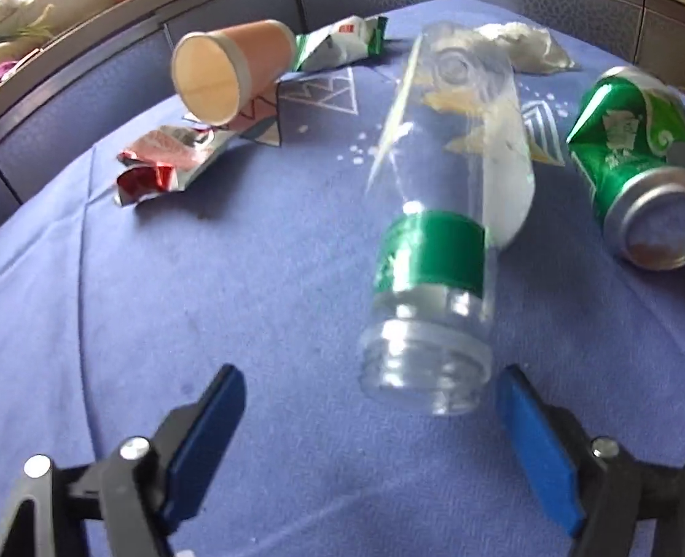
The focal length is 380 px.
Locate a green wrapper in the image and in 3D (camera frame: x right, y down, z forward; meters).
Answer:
(340, 43), at (-0.005, -0.198, 0.276)

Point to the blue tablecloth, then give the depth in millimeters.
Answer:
(180, 319), 174 millimeters

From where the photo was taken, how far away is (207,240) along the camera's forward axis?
0.20 meters

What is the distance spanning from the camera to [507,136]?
12.6cm

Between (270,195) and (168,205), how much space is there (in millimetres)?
74

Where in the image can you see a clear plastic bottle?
(444, 233)

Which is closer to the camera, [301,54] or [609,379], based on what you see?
[609,379]

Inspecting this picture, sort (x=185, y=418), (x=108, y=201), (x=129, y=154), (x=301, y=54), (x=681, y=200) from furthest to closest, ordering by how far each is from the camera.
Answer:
(x=301, y=54)
(x=108, y=201)
(x=129, y=154)
(x=681, y=200)
(x=185, y=418)

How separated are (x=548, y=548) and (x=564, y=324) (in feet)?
0.31

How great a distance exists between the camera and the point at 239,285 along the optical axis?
0.18 meters

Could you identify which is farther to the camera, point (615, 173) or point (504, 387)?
point (615, 173)

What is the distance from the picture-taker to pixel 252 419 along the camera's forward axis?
0.464ft

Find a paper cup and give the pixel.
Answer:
(229,71)

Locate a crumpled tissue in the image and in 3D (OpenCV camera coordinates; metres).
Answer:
(524, 46), at (0.141, -0.186, 0.235)

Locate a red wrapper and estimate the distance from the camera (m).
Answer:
[168,166], 0.210 m

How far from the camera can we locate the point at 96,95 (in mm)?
491

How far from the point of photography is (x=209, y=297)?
17.9 centimetres

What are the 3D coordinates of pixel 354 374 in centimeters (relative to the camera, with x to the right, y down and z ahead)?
(0.4, 3.8, 14.7)

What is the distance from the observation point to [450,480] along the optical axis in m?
0.12

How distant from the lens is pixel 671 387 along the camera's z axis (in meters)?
0.11

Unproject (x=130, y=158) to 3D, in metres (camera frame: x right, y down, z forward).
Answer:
(-0.138, -0.076, 0.209)

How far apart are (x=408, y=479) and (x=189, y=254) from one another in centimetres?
15.8

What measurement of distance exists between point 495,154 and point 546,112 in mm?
142
